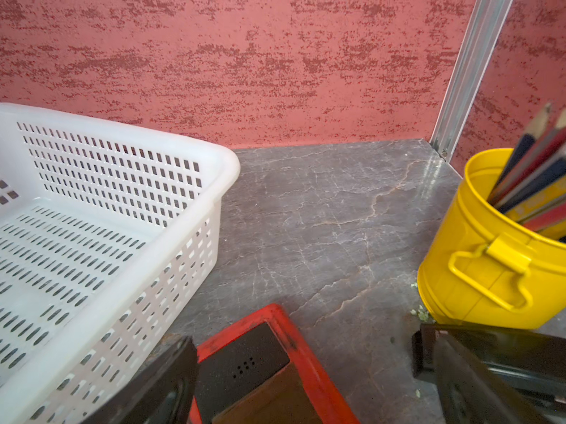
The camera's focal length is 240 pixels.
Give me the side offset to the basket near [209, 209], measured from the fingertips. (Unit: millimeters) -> Close to 70 millimeters to the left.
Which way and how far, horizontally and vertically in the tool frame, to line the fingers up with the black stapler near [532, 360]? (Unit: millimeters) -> To line the gripper up with the black stapler near [532, 360] in its own frame, it should move 133 millimeters to the right and 54 millimeters down.
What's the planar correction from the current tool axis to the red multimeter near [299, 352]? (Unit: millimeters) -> Move the gripper 9 millimeters to the left and 63 millimeters down.
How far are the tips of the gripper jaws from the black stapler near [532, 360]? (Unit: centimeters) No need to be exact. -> Looks like 15 centimeters.
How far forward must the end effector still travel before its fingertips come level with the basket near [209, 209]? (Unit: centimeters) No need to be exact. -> 8 centimeters more.
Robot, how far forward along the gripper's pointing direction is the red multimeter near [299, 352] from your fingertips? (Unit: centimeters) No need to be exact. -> About 4 centimeters along the axis.
